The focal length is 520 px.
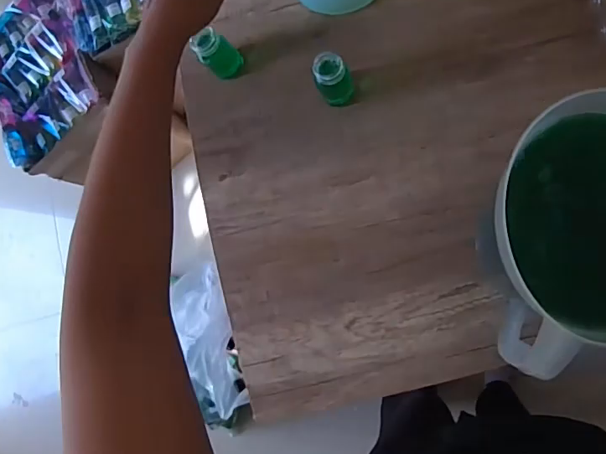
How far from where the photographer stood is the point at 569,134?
33.9 cm

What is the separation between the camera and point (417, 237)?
1.839 feet

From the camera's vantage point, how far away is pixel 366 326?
56.0 cm

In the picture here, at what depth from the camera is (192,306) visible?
1018 millimetres

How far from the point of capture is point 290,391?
0.56 metres

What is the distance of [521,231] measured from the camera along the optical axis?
0.36 metres

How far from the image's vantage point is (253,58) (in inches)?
24.26
